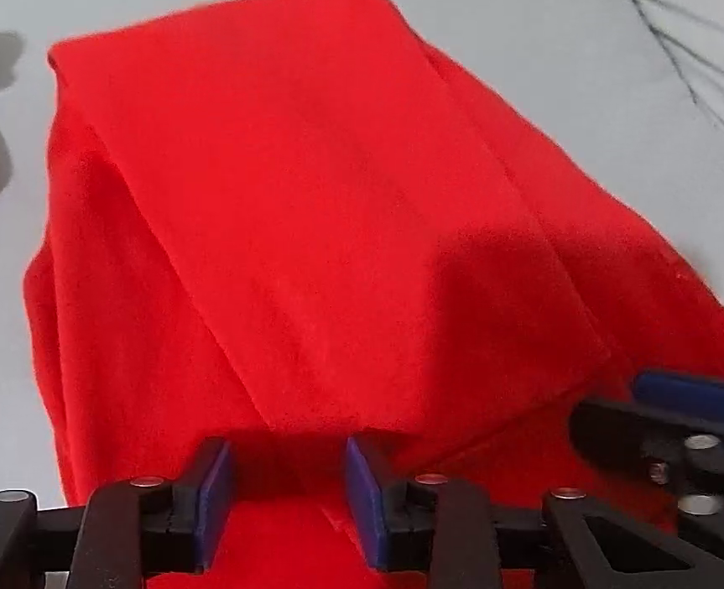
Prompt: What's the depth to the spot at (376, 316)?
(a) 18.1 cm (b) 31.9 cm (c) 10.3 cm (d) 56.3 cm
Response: a

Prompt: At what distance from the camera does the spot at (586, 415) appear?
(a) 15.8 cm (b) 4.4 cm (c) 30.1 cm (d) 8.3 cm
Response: a

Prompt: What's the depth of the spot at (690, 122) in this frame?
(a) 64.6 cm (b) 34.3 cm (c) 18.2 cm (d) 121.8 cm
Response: b

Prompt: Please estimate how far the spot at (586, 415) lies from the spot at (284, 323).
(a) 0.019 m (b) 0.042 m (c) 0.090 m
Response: c

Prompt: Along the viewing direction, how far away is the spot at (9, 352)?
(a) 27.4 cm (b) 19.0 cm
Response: b

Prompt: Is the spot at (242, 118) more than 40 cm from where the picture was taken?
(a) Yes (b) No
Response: b

